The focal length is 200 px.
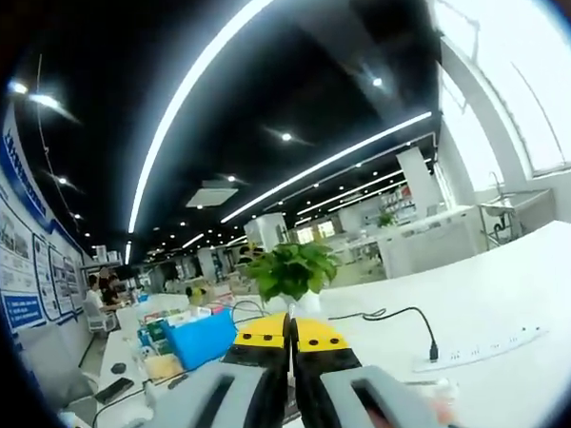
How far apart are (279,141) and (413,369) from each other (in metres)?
3.361

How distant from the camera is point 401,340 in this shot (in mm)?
337

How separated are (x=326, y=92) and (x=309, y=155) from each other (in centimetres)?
158.9

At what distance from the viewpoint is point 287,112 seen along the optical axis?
263.0 cm

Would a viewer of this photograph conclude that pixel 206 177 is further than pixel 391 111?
Yes

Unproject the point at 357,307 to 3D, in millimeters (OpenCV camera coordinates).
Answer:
(257, 341, 643)

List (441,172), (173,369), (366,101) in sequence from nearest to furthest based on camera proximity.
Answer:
1. (173,369)
2. (366,101)
3. (441,172)

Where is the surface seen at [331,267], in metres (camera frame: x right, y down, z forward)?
(0.169, 0.199, 0.715)

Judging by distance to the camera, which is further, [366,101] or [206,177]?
[206,177]

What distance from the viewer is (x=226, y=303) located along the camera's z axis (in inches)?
44.86

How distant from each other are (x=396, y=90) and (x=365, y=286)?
299.9 centimetres

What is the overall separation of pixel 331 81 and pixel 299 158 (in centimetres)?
185.1

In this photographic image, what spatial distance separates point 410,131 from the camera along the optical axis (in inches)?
140.41

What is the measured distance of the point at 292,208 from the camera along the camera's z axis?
4.851m

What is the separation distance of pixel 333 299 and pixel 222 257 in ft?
13.120

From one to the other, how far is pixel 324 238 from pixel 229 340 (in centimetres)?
397.9

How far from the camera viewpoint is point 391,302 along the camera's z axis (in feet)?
1.843

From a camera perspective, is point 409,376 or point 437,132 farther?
point 437,132

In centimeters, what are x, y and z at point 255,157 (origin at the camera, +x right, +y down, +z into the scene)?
(-54.6, -101.7, 351.6)

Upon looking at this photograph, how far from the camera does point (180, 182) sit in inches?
137.52

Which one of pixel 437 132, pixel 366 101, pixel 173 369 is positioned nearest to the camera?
pixel 173 369

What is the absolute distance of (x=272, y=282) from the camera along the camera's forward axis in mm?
673

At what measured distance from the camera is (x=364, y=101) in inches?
100.80
